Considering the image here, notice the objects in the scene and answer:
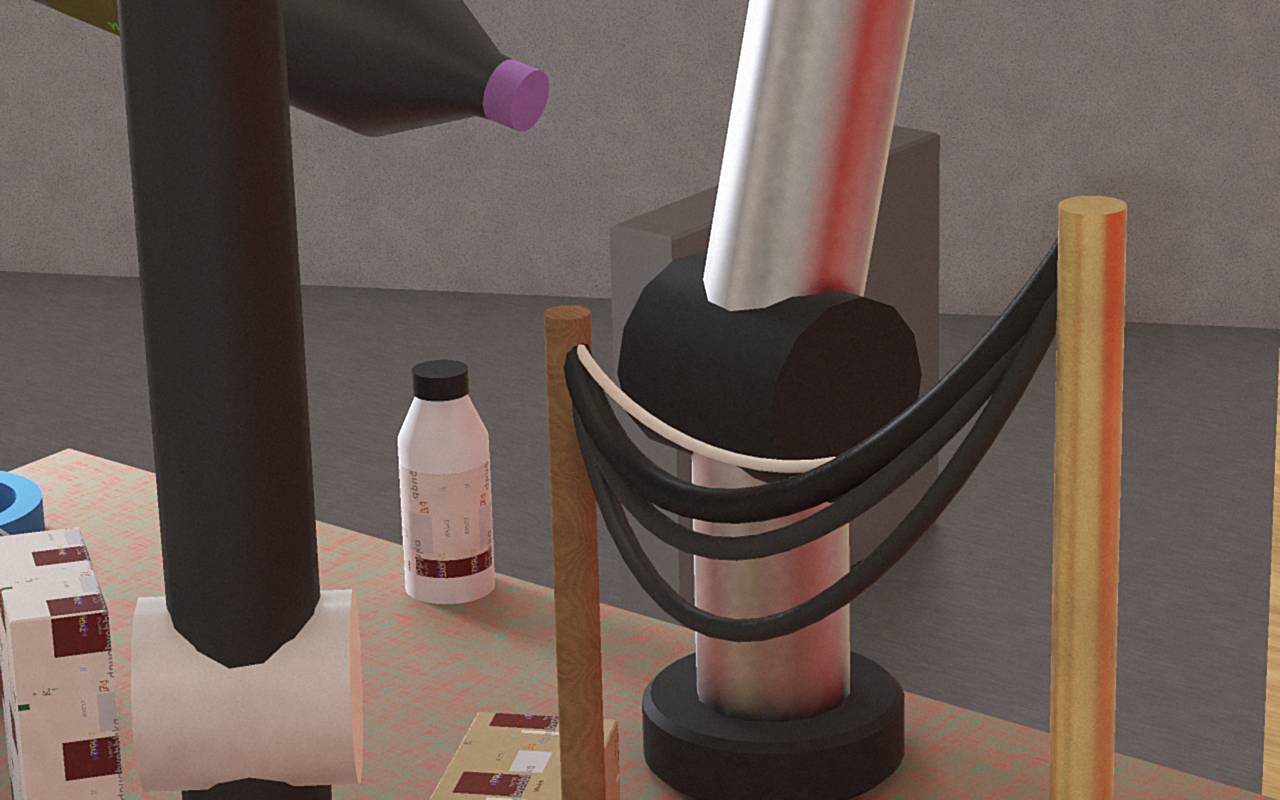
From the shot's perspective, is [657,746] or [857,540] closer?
[657,746]

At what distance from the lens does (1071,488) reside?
1022 millimetres

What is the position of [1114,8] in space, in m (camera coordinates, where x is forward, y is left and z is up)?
(4.953, -0.691, 0.570)

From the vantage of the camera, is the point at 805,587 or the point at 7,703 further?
the point at 805,587

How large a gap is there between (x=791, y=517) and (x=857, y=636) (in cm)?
249.2

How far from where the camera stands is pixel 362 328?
517.1cm

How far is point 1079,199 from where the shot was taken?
1.007 meters

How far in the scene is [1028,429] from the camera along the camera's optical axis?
467.8cm

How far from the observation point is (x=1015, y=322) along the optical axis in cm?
103.3

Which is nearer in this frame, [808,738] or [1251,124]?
[808,738]

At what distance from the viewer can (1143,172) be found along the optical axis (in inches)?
197.84

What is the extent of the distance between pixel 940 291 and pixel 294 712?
3.865 m

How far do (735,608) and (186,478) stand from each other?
13.28 inches

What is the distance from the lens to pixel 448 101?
1.578 meters

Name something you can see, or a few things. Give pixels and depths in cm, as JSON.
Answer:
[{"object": "bottle", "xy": [445, 489], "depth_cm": 179.5}]

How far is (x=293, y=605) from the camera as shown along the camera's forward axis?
4.429 feet

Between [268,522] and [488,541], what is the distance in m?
0.494

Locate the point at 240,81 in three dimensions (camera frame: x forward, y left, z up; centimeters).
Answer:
(126.9, 14.9, 11.9)
